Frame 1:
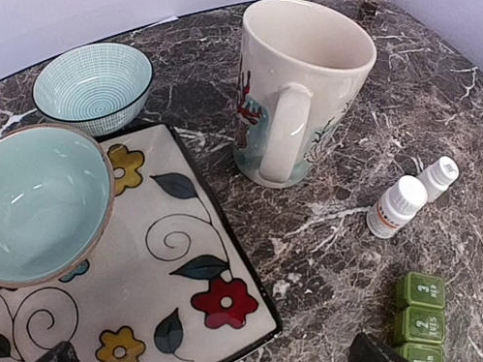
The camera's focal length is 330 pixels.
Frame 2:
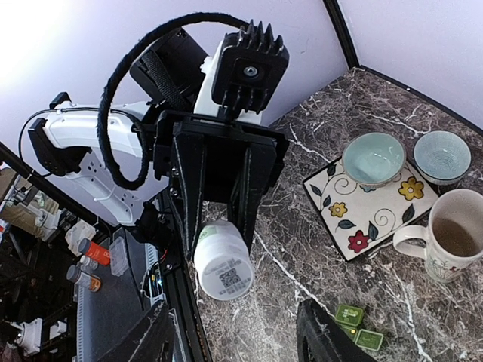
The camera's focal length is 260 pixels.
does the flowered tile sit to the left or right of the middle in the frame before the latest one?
left
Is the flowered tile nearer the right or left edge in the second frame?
right
